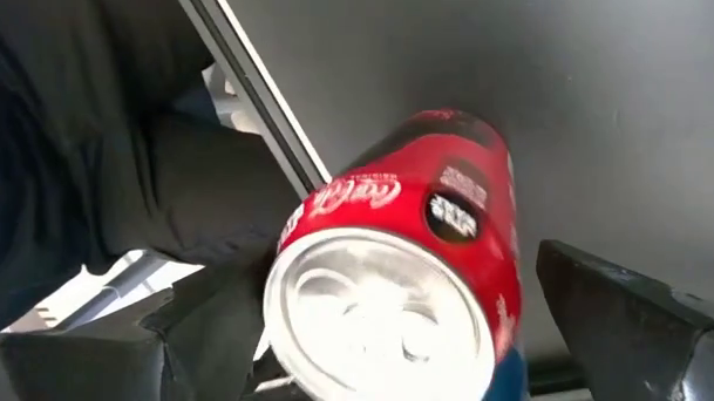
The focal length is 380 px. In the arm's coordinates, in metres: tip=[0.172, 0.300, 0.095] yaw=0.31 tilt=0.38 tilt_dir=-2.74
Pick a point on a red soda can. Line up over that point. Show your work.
Red soda can: pixel (400, 271)
Where the gripper would land: (407, 255)
Gap right in the image ≈ 0.006 m
Gap up in the image ≈ 0.013 m (as if seen from straight overhead; perspective puts the point's pixel below the landing spot)
Image right, in the arm's axes = (cos(yaw), sin(yaw)) = (cos(0.31), sin(0.31)) = (0.952, 0.305)
Image up, in the arm's axes = (-sin(yaw), cos(yaw)) = (-0.305, 0.952)
Move = gap right × image right + gap up × image up = 0.006 × (0.952, 0.305) + 0.013 × (-0.305, 0.952) = (0.002, 0.014) m
New position = tip + move = (0.172, 0.300) + (0.002, 0.014) = (0.174, 0.314) m
Length of the move = √(0.002² + 0.014²) = 0.014 m
Lined up to begin with (within 0.02 m)? 0.014 < 0.02, so yes
